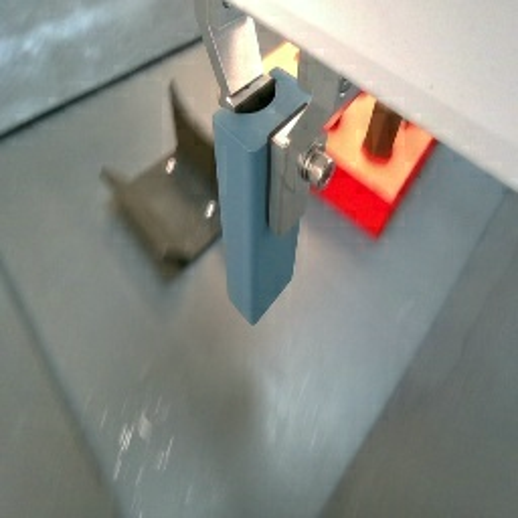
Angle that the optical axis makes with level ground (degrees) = 53
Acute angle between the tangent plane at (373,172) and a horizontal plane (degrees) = 1
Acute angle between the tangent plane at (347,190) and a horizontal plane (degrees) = 89
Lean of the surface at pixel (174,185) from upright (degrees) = 89
